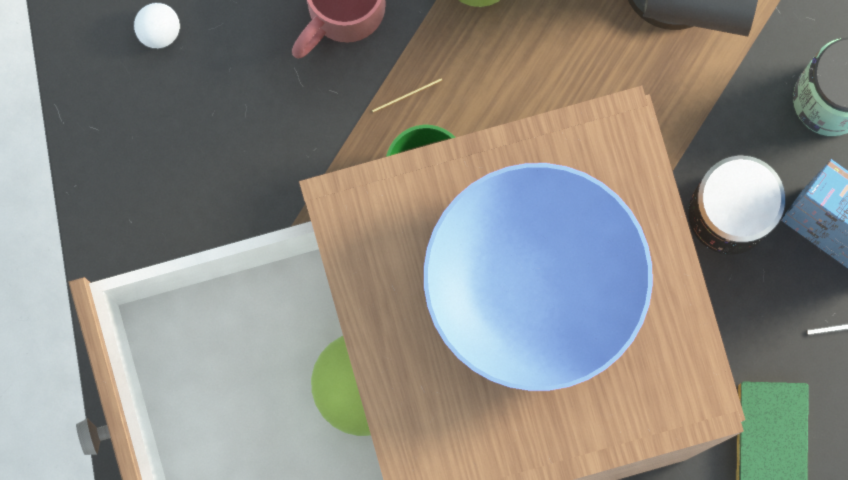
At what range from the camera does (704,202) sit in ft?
8.656

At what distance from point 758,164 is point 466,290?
0.501 m

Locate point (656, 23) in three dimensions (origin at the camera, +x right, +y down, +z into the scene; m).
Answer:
(0.206, -0.192, 2.747)

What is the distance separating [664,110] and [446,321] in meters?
0.614

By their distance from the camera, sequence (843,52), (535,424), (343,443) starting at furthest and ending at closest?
1. (843,52)
2. (343,443)
3. (535,424)

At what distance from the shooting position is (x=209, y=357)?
93.95 inches

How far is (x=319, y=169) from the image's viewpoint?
9.032 feet

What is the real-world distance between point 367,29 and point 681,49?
0.921ft

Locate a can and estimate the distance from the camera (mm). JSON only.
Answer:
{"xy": [736, 205], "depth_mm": 2638}

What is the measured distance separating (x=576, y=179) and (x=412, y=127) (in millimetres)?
470

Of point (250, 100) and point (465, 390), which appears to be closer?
point (465, 390)

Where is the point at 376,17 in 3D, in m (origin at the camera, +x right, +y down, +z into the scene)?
(-0.042, -0.195, 2.719)

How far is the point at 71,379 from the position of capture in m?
3.585

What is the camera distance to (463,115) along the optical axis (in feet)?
9.044

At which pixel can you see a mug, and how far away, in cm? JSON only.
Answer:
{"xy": [339, 22], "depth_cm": 268.3}

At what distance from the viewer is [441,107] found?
2.757m

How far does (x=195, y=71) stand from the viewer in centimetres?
276.3

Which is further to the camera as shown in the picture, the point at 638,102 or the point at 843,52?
the point at 843,52

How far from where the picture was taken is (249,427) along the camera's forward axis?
2380mm
